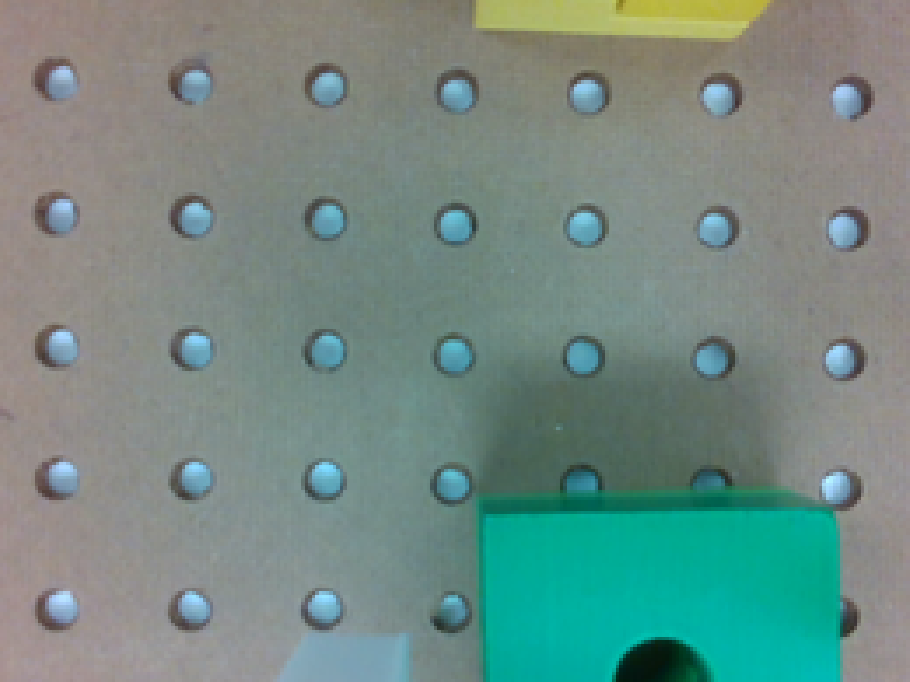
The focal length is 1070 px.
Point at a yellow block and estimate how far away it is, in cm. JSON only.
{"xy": [593, 1], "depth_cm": 18.8}
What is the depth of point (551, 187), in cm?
20.8
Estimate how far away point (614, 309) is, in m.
0.209
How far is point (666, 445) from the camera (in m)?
0.210
